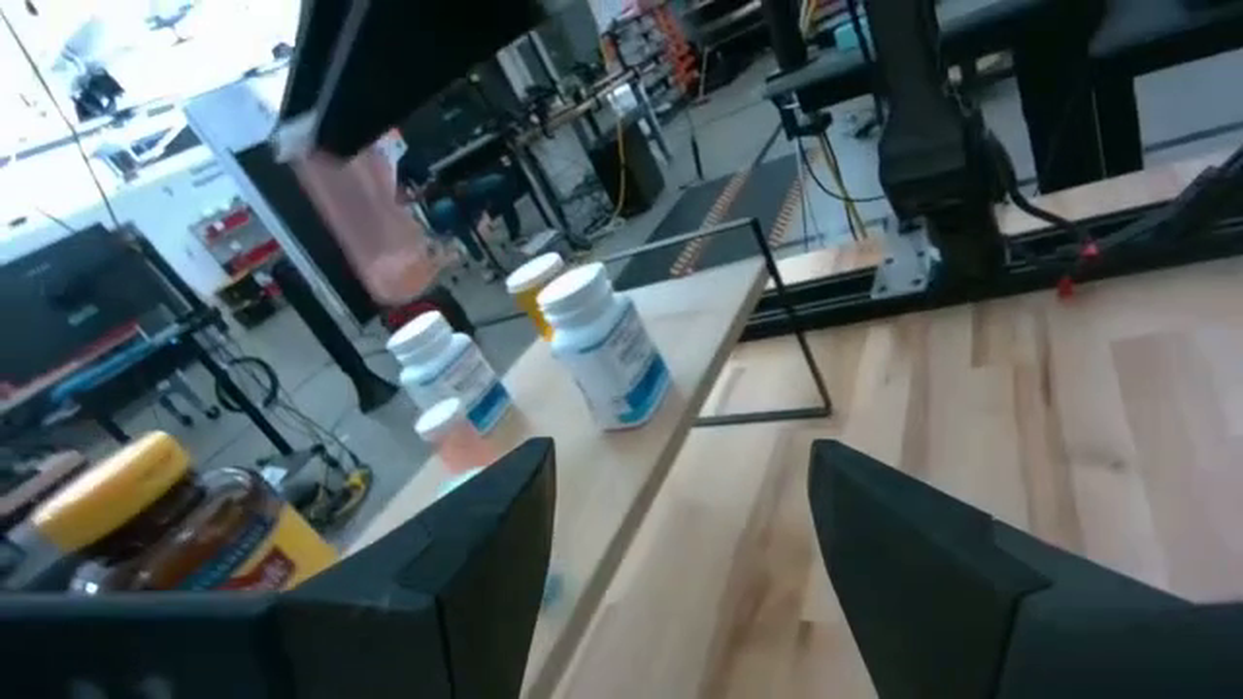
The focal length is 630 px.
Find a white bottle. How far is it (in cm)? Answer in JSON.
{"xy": [606, 352], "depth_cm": 32.1}
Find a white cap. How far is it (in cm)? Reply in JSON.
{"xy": [525, 278], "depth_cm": 45.5}
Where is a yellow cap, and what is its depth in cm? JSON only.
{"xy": [123, 484], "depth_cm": 21.1}
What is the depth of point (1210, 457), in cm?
33.6
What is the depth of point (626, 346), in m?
0.328
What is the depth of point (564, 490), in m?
0.326
